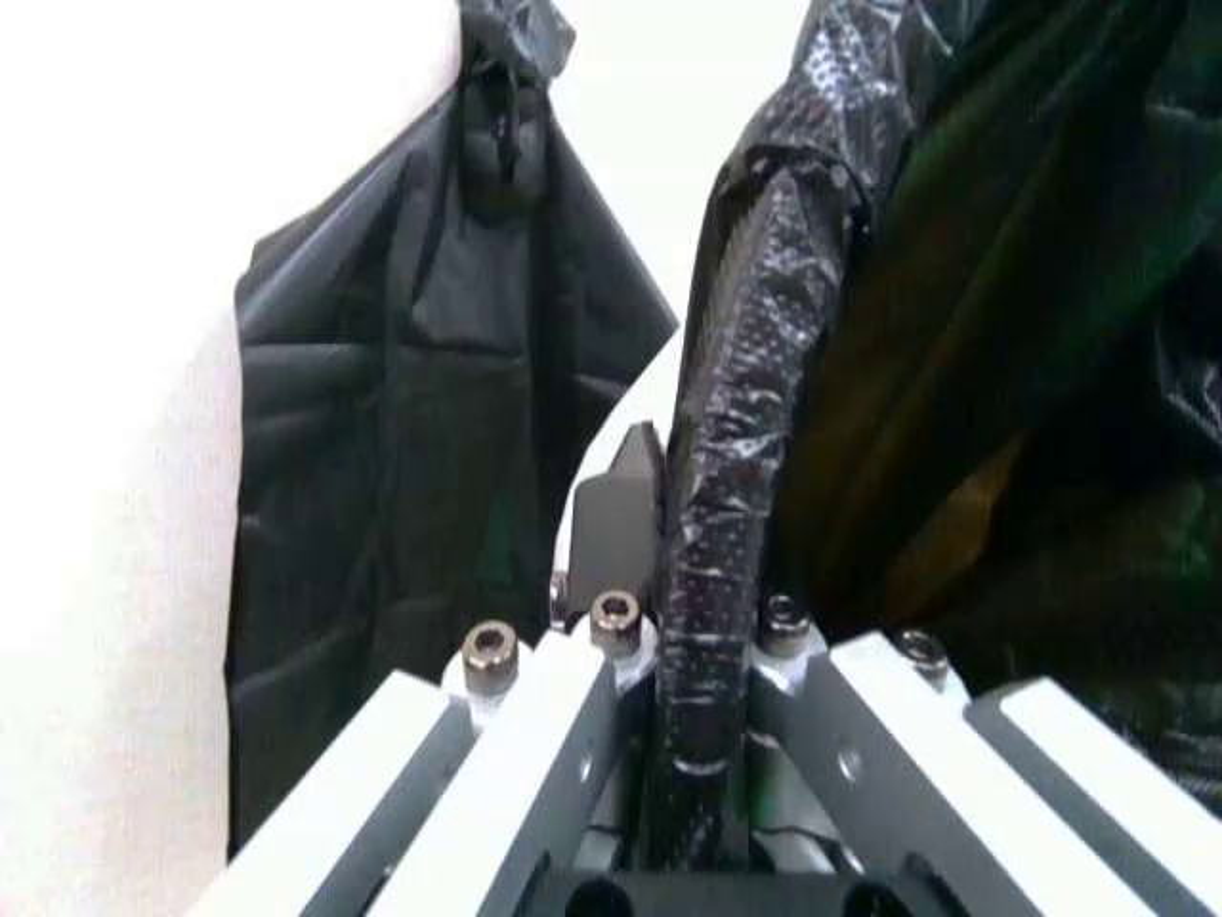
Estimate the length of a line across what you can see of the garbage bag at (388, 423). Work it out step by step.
Physical size ≈ 20.2 cm
Endpoints: (243, 419), (594, 430)
Apparent size = √((594 − 243)² + (430 − 419)²) = 351 px
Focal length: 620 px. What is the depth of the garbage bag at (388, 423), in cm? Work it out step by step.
Distance from the camera = focal length × physical size ÷ apparent size = 620 × 20.2 ÷ 351 = 35.7 cm
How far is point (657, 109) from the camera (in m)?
0.45
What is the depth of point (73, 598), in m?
0.31
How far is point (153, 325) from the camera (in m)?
0.31
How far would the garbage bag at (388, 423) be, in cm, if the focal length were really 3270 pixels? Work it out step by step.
Distance from the camera = focal length × physical size ÷ apparent size = 3270 × 20.2 ÷ 351 = 188.2 cm
